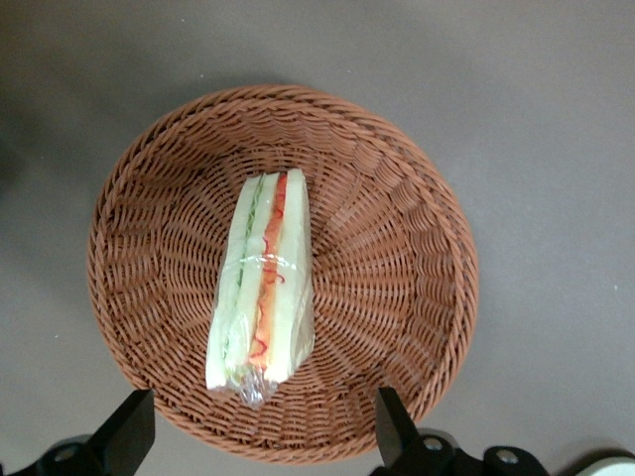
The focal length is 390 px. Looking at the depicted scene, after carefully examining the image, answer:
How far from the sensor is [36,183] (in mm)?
342

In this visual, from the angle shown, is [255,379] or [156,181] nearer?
[255,379]

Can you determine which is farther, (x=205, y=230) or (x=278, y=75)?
(x=205, y=230)

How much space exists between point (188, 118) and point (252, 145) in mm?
54

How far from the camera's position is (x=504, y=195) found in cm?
29.9

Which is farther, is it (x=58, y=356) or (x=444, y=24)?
(x=58, y=356)

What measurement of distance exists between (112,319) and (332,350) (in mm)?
184

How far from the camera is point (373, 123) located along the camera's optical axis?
24.3 cm

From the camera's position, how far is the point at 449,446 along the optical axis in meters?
0.102

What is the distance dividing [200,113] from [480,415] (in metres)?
0.343

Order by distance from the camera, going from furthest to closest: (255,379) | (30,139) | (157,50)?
1. (30,139)
2. (157,50)
3. (255,379)

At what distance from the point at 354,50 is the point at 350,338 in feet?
0.753

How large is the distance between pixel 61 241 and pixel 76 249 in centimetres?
1.6

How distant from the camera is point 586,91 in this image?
276 mm

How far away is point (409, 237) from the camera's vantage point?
0.307 meters

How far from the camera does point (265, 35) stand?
291 mm

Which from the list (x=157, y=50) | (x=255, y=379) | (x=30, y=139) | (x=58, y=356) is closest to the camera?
(x=255, y=379)

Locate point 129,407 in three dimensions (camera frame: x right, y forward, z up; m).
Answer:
(-0.062, 0.125, -0.054)

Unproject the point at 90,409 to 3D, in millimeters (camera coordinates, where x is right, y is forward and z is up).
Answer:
(-237, 395, -172)

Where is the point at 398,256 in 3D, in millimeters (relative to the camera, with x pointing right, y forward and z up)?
(62, 306, -11)

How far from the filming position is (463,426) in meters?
0.351

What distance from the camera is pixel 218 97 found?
0.252 m

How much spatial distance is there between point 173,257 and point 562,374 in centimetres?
34.9
